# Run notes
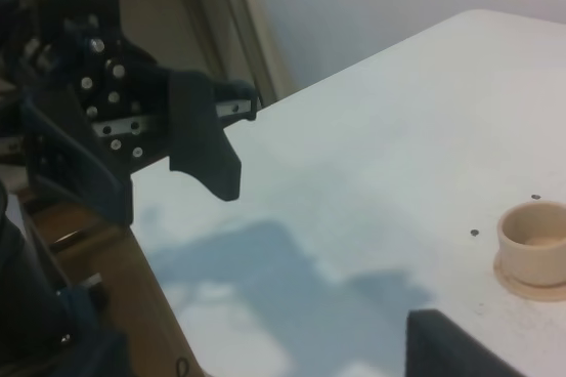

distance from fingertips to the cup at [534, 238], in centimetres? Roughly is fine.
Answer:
approx. 41 cm
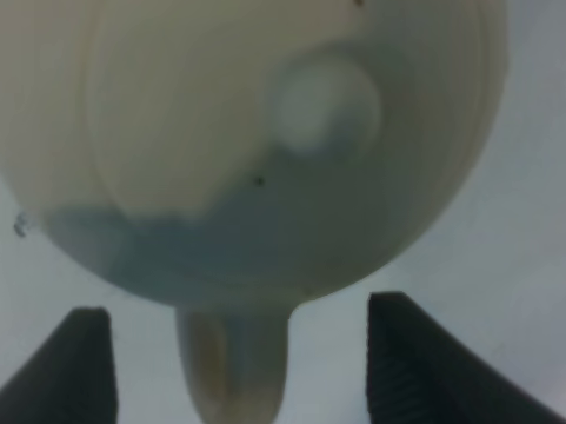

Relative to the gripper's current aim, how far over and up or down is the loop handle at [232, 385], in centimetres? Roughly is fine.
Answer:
1 cm to the right; 5 cm down
